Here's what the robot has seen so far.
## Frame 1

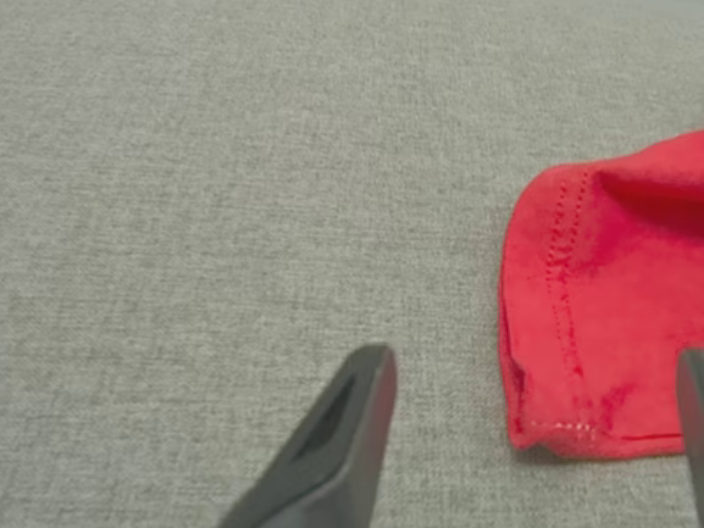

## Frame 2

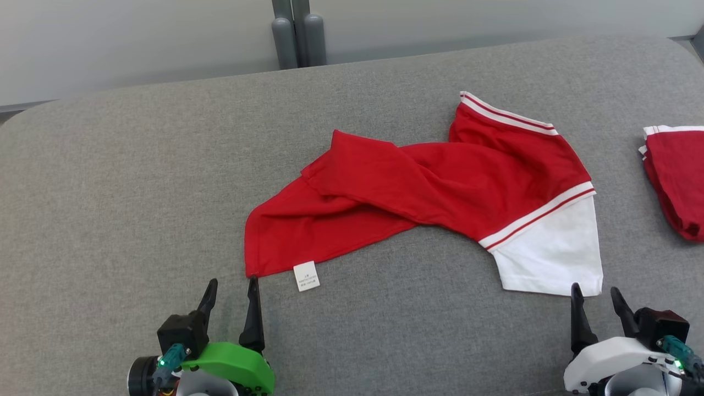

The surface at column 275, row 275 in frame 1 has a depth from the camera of 0.184 meters.
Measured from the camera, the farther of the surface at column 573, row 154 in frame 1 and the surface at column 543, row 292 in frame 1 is the surface at column 573, row 154 in frame 1.
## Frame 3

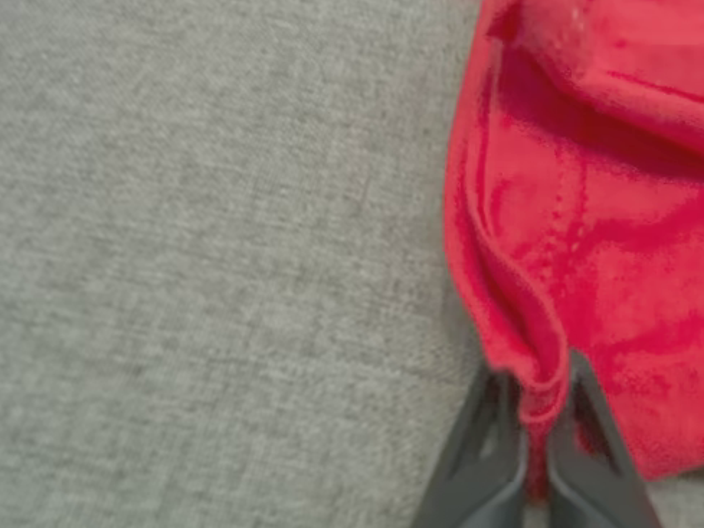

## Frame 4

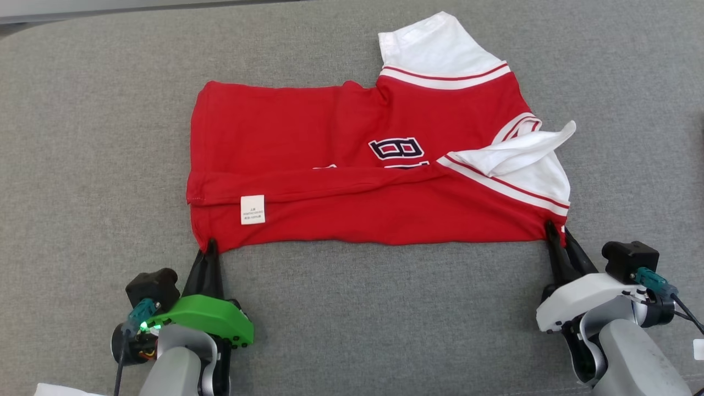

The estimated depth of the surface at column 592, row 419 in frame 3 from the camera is 0.083 meters.
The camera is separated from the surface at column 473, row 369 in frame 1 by 0.161 meters.
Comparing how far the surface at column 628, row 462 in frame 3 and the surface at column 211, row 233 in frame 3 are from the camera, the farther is the surface at column 211, row 233 in frame 3.
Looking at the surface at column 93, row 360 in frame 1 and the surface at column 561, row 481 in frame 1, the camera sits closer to the surface at column 561, row 481 in frame 1.
